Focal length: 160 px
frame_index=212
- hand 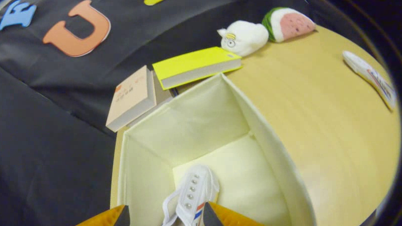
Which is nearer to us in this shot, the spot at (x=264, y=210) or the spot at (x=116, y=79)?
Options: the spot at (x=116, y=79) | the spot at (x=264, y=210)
the spot at (x=264, y=210)

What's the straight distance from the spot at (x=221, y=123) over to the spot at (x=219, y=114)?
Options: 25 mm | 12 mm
25 mm

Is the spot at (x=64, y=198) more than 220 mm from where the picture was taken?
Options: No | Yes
Yes

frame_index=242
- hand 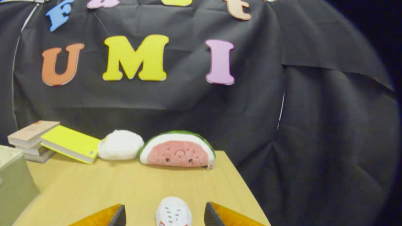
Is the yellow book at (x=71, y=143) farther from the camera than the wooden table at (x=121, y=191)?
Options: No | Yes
Yes

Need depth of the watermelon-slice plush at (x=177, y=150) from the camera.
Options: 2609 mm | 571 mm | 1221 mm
571 mm

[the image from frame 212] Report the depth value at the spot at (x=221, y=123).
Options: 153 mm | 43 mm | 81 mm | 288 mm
288 mm

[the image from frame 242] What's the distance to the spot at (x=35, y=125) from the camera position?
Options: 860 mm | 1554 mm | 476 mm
476 mm

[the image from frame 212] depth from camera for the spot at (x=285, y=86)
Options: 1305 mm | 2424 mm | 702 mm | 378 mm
378 mm

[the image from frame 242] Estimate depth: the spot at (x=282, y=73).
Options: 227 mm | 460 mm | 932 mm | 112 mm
932 mm

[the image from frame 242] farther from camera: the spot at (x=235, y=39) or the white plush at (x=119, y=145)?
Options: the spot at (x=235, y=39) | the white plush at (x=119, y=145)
the spot at (x=235, y=39)

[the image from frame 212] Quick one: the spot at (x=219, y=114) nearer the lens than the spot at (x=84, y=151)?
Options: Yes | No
Yes

